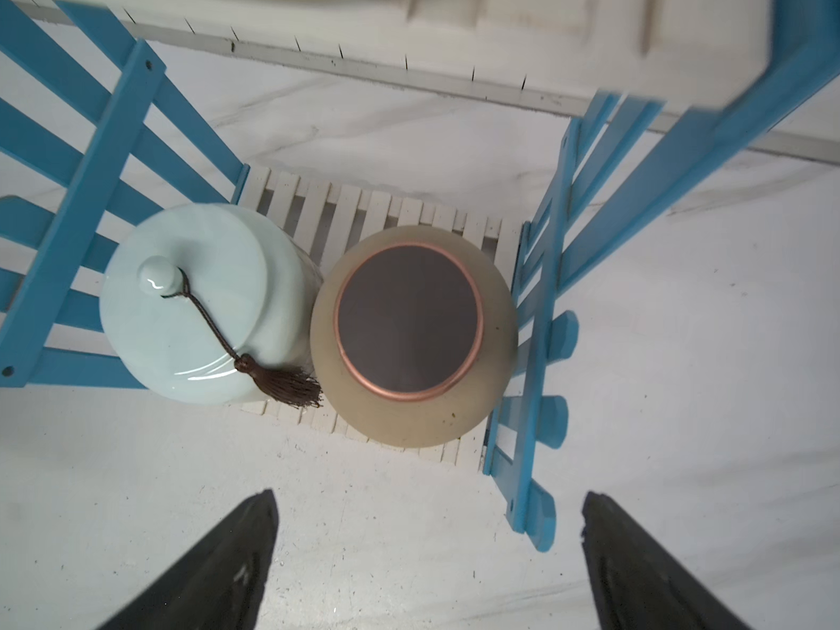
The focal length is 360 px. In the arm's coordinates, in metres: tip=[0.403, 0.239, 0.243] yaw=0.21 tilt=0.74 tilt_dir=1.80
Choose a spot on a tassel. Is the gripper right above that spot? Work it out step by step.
Tassel: at (288, 385)
Going straight down, the gripper lands at: (433, 449)
Offset right in the image: about -0.093 m
Offset up in the image: about 0.041 m
Image right, in the arm's axes = (cos(yaw), sin(yaw)) = (cos(0.21), sin(0.21)) = (0.978, 0.208)
Image up, in the arm's axes = (-sin(yaw), cos(yaw)) = (-0.208, 0.978)
Move = offset right * image right + offset up * image up = -0.093 * (0.978, 0.208) + 0.041 * (-0.208, 0.978) = (-0.099, 0.021) m
Target = tip + move = (0.403, 0.239) + (-0.099, 0.021) = (0.304, 0.260) m
Length of the move = sqrt((-0.099)^2 + 0.021^2) = 0.101 m
Lined up (within 0.02 m)? 0.101 >= 0.02, so no
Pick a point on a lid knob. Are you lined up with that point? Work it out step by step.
Lid knob: at (161, 279)
Going straight down, the gripper lands at: (433, 449)
Offset right in the image: about -0.144 m
Offset up in the image: about 0.088 m
Image right, in the arm's axes = (cos(yaw), sin(yaw)) = (cos(0.21), sin(0.21)) = (0.978, 0.208)
Image up, in the arm's axes = (-sin(yaw), cos(yaw)) = (-0.208, 0.978)
Move = offset right * image right + offset up * image up = -0.144 * (0.978, 0.208) + 0.088 * (-0.208, 0.978) = (-0.159, 0.056) m
Target = tip + move = (0.403, 0.239) + (-0.159, 0.056) = (0.244, 0.295) m
Length of the move = sqrt((-0.159)^2 + 0.056^2) = 0.169 m
Lined up (within 0.02 m)? 0.169 >= 0.02, so no
